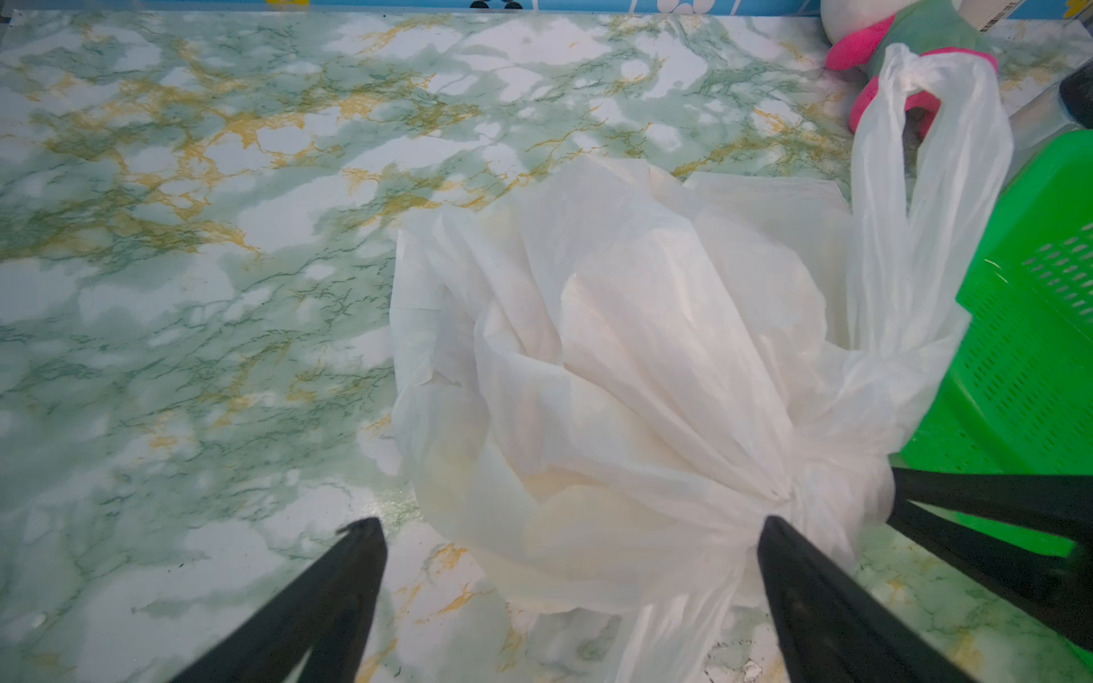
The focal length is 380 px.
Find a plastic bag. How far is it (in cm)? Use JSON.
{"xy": [673, 357], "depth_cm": 11.0}
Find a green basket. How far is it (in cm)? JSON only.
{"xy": [1019, 406], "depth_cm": 27.9}
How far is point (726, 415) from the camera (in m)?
0.11
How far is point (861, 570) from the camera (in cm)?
23.4
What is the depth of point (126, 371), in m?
0.22
